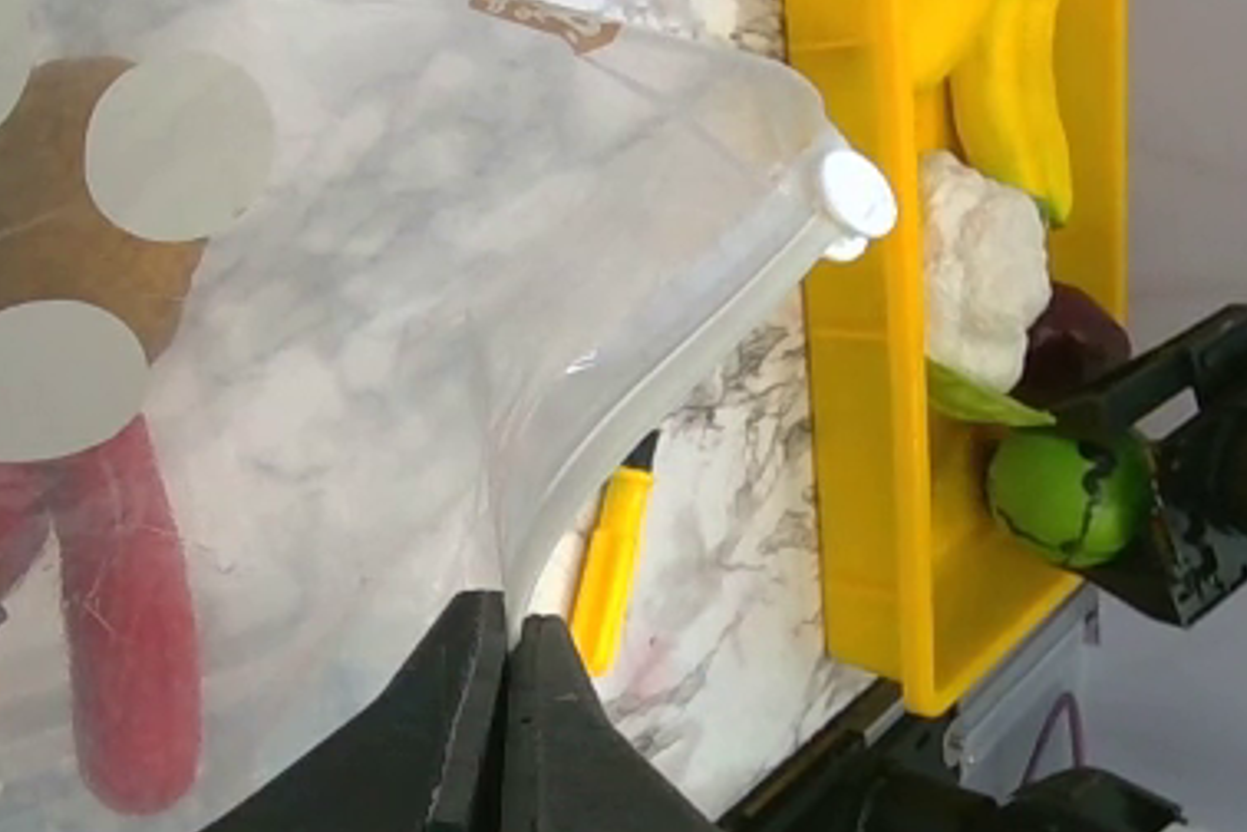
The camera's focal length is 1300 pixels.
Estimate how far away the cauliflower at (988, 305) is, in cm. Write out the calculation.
Physical span: about 9.3 cm
Opposite edges: (983, 177), (992, 388)
Span in pixels = sqrt((992 - 983)^2 + (388 - 177)^2) = 211 px
Depth = focal length * physical span / span in pixels = 1300 * 9.3 / 211 = 57.3 cm
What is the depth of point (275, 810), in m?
0.09
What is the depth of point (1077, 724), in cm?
90.7
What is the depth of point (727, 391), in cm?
55.9
